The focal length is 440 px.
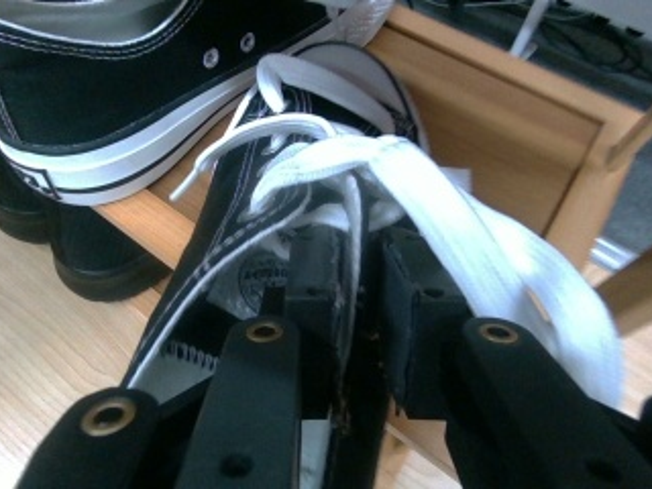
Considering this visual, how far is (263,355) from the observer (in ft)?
0.22

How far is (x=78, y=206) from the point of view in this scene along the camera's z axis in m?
0.29

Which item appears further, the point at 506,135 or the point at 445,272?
the point at 506,135

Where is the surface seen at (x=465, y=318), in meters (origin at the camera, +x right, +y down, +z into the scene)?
(0.024, 0.013, 0.078)

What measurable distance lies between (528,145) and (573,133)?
29 millimetres

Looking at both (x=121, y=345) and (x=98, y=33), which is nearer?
(x=98, y=33)

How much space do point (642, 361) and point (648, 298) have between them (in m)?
0.35

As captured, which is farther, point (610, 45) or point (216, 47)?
point (610, 45)

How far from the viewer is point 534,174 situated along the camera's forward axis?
0.23 metres

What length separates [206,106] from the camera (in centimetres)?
19.6

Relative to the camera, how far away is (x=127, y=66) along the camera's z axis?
15.9cm

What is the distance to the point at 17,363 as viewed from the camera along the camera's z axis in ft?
1.09

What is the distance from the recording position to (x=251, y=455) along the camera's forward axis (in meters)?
0.05

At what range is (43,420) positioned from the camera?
314 mm

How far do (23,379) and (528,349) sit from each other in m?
0.38

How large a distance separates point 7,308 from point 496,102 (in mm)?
397

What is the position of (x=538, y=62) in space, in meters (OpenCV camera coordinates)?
(0.753, -0.647, 1.584)

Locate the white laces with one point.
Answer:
(410, 174)
